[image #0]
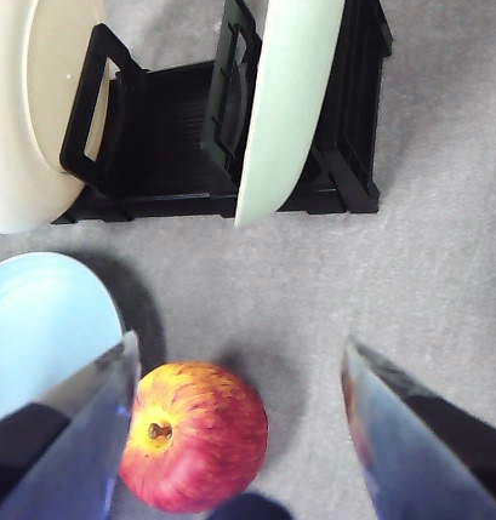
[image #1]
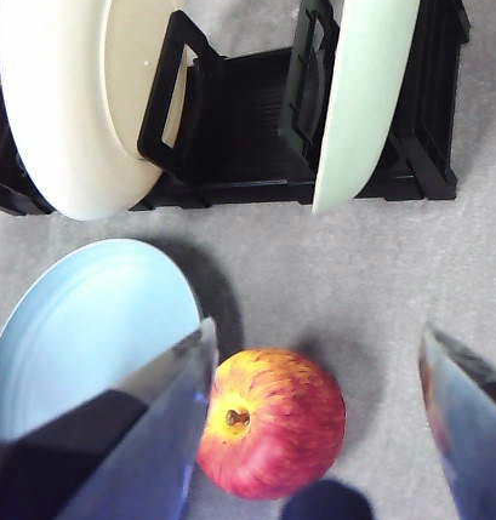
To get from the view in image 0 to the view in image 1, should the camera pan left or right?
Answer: left
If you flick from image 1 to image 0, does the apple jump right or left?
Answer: left
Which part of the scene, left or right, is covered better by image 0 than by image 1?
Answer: right
